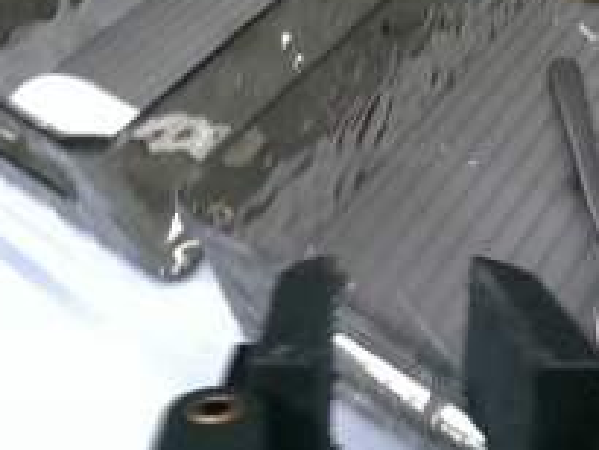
the spot at pixel (454, 62) depth (from camera) ... 28.7cm
farther from camera (the spot at pixel (311, 322) vs the spot at pixel (59, 150)) ... The spot at pixel (59, 150)
farther of the spot at pixel (16, 13) and the spot at pixel (436, 130) ... The spot at pixel (16, 13)
the spot at pixel (436, 273) depth estimate ... 23.4cm
depth reading for the spot at pixel (59, 334) ... 24.5cm
the spot at pixel (436, 273)–the spot at pixel (59, 150) distance ... 13.5cm
